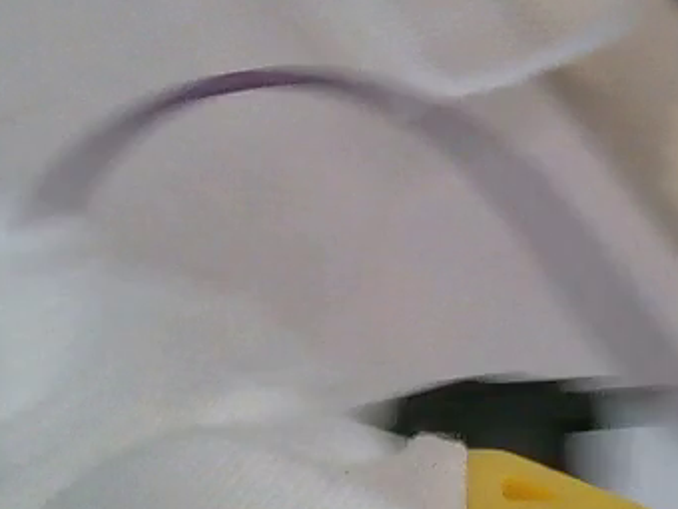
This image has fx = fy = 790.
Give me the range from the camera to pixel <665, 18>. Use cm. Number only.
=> 66.4
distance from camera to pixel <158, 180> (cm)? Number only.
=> 53.6
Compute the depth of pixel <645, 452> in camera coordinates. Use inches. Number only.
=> 7.9
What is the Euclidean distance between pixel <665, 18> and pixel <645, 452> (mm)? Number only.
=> 575
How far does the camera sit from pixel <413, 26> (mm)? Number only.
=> 680
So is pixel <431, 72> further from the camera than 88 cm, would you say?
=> No
